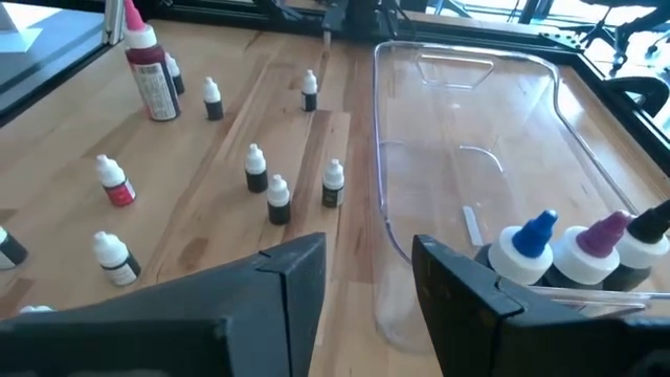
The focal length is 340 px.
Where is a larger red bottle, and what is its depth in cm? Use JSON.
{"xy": [144, 53], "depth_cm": 32.6}
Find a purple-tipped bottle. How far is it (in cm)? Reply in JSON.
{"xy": [584, 250], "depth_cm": 17.1}
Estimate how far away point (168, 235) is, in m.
0.276
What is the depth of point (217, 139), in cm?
36.6
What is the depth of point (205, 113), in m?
0.398
